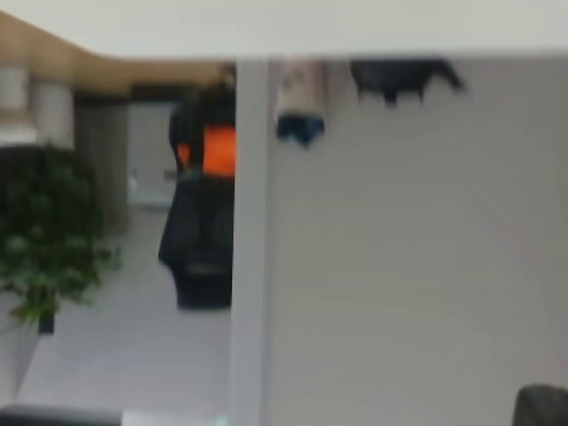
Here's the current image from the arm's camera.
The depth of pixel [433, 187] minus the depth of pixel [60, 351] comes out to -3.4m.
